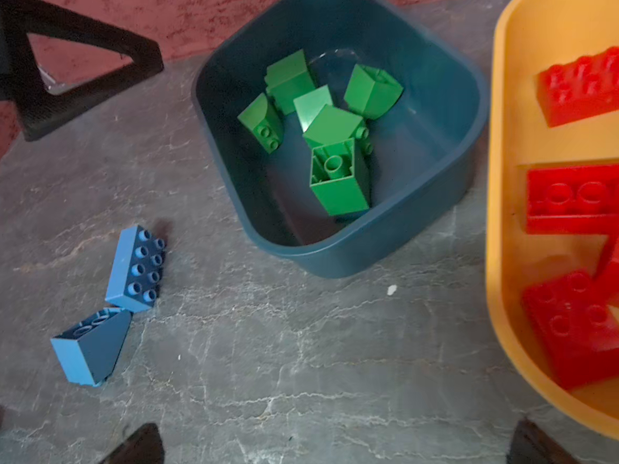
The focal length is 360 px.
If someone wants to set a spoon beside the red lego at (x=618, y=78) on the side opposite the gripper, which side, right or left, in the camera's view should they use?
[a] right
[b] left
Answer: [a]
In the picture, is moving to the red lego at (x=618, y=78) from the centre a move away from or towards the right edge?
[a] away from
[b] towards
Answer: [b]
